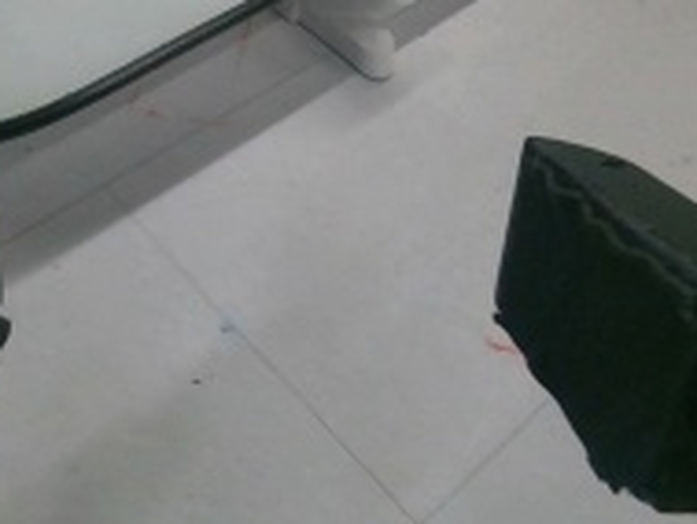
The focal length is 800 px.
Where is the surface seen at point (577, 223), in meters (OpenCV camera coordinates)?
(0.025, -0.004, 0.098)

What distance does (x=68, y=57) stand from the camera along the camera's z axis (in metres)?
0.14

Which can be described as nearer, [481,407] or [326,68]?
[481,407]

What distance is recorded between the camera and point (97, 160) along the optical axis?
170mm

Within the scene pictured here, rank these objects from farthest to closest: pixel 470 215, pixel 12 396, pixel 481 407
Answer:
pixel 470 215
pixel 481 407
pixel 12 396

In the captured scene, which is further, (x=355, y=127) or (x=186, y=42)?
(x=355, y=127)

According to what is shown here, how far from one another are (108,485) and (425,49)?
135 mm

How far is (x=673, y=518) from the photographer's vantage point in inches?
6.07

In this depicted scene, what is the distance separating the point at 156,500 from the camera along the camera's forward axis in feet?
0.44

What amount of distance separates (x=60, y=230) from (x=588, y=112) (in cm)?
13.1

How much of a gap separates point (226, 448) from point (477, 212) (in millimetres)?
79

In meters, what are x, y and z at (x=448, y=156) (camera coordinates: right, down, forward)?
(0.022, -0.024, 0.192)

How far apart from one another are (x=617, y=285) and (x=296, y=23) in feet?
0.45

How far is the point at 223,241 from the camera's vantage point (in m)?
0.17

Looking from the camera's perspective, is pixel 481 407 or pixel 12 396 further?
pixel 481 407

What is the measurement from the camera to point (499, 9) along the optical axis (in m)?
0.23

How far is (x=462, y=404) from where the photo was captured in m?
0.16

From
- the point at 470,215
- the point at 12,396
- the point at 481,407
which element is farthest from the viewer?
the point at 470,215

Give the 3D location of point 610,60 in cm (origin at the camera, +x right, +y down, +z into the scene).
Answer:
(6.6, -5.2, 22.1)

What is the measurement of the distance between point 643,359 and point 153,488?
0.273 ft

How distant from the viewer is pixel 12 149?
16.7cm

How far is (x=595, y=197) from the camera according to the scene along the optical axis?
0.10 metres
